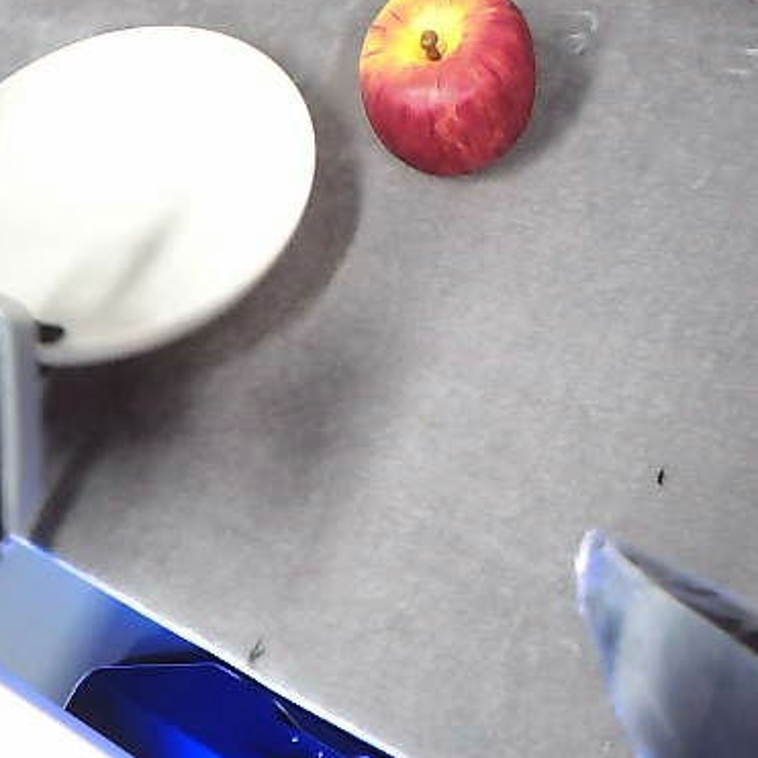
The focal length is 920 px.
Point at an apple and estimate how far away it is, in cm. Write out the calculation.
Location: (448, 74)
Edge pixels: (360, 75), (536, 75)
Apparent span = 536 − 360 = 176 px
Real span ≈ 6.8 cm
Depth = focal length × real span / apparent span = 920 × 6.8 / 176 = 35.5 cm
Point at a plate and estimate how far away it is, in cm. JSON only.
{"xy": [131, 176], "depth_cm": 45.5}
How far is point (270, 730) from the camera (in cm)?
97.2
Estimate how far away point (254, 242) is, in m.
0.413
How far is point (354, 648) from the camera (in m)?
0.344
